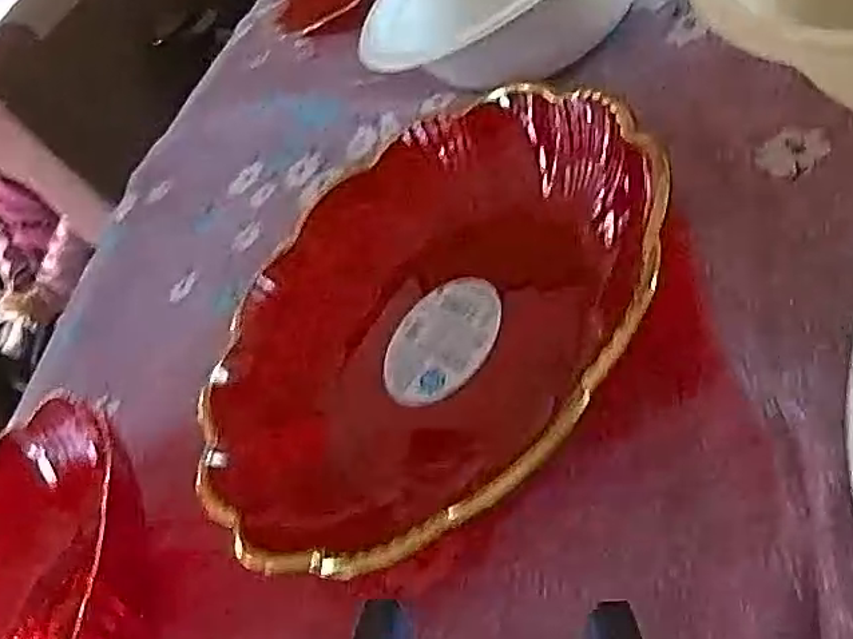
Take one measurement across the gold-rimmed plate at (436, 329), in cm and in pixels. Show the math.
True size ~ 16.0 cm
Edges: (247, 566), (613, 99)
Size in pixels = sqrt((613 - 247)**2 + (566 - 99)**2) = 593 px
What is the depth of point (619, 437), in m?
0.194
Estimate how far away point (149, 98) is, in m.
1.406
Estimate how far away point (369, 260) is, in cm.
28.1
